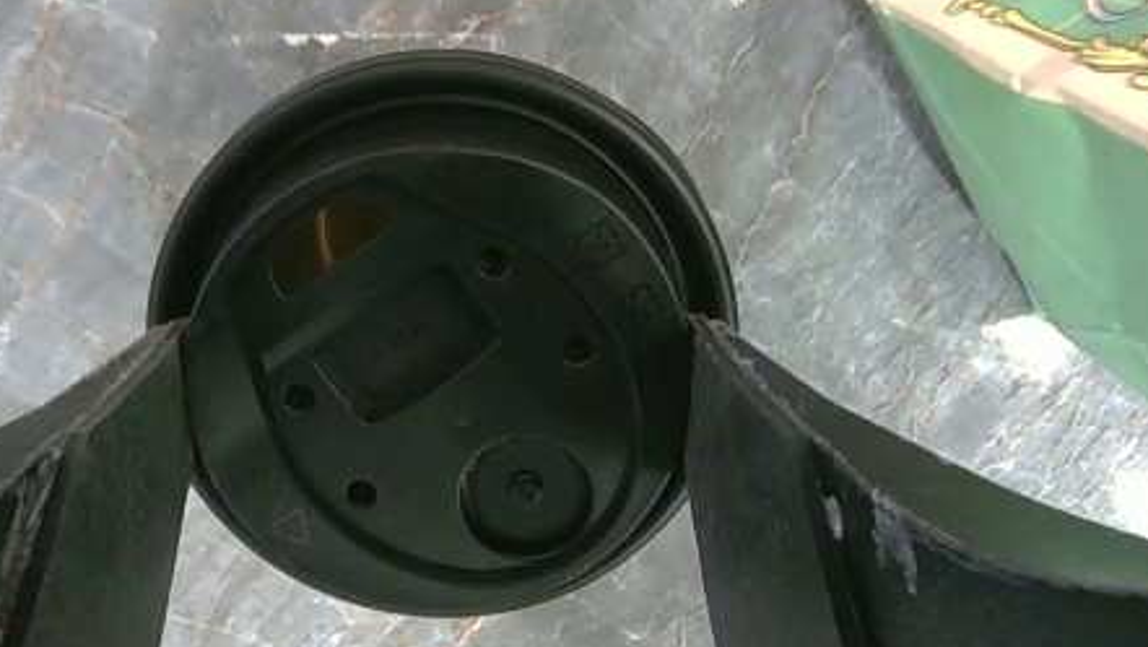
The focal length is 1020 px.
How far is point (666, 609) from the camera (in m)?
0.261
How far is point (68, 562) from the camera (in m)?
0.096
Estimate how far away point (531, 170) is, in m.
0.135
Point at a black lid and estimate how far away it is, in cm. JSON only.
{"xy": [442, 263], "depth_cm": 13.9}
